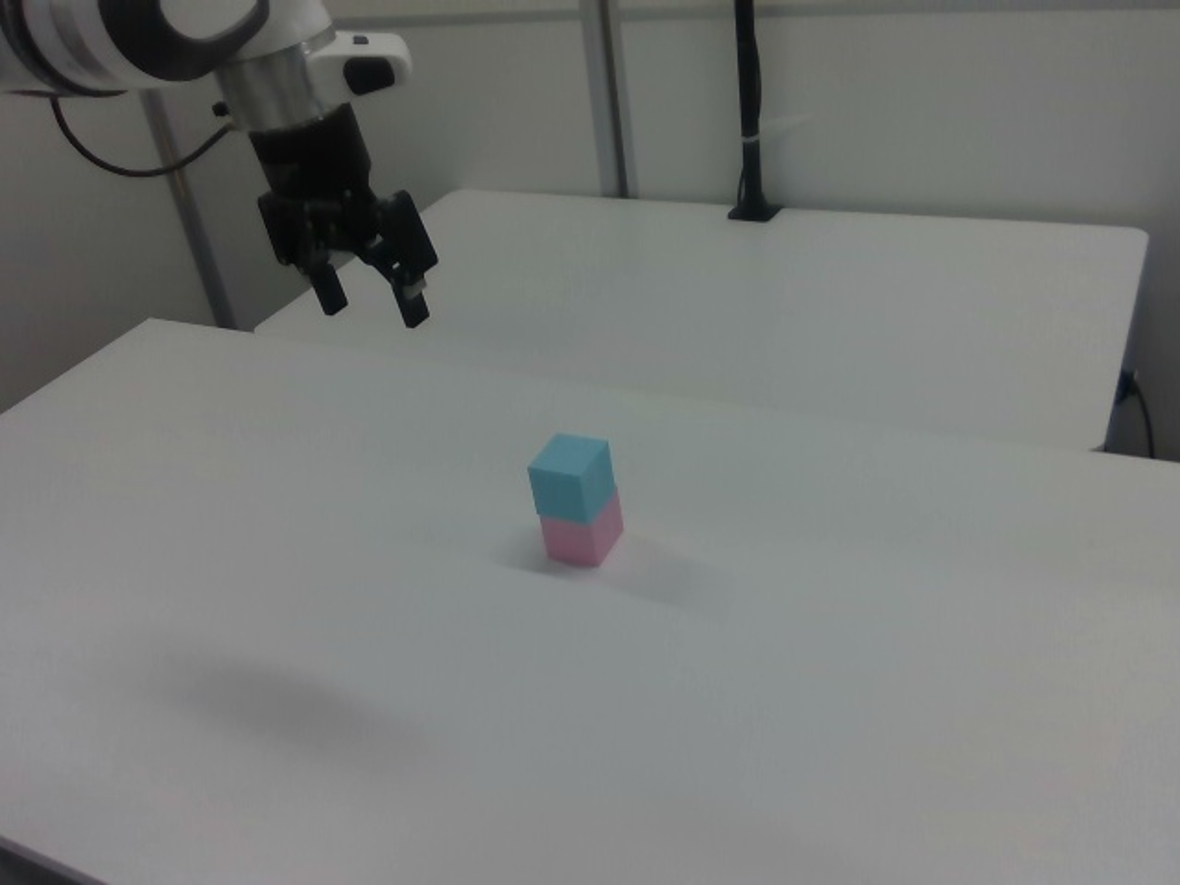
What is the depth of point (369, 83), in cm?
76.2
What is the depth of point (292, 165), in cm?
77.7
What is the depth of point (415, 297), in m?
0.838
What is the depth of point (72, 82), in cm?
69.3
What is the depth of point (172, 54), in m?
0.654
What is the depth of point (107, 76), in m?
0.671
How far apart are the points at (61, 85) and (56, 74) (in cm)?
1.5
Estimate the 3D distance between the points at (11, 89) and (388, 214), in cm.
24.5
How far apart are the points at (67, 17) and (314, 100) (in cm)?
15.9
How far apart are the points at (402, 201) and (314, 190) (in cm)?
6.2
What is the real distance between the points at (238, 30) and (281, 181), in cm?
12.6
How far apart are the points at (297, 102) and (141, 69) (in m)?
0.117
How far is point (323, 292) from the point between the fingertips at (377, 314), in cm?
4.9
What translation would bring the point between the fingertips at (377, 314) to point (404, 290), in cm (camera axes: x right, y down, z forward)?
3.0, -1.2, -5.0
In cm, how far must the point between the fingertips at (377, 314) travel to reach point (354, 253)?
7.1
